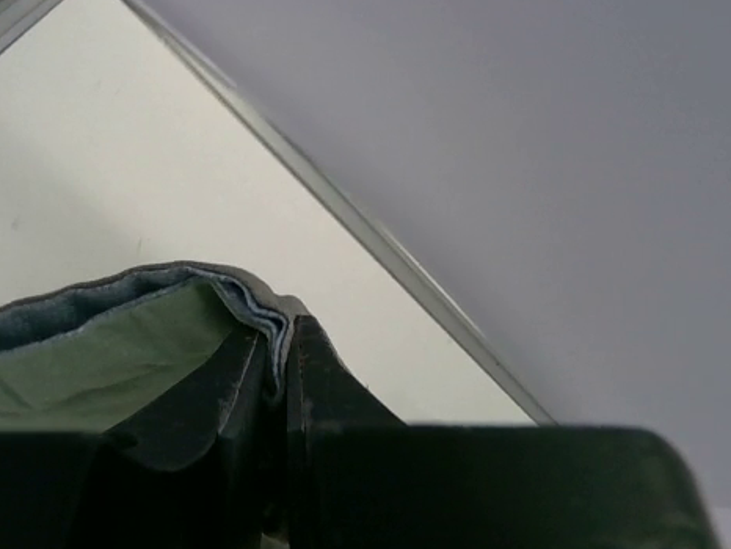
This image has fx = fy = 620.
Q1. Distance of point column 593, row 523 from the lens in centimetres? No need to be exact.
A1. 3 cm

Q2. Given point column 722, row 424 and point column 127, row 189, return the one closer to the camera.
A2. point column 127, row 189

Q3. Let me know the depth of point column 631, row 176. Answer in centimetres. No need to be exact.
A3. 58 cm

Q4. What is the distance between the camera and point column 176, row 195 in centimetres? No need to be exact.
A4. 58 cm

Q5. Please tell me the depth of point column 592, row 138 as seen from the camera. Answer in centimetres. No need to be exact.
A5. 56 cm

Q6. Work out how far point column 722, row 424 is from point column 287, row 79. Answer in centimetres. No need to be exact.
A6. 72 cm

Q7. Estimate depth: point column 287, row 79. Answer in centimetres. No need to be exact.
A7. 64 cm

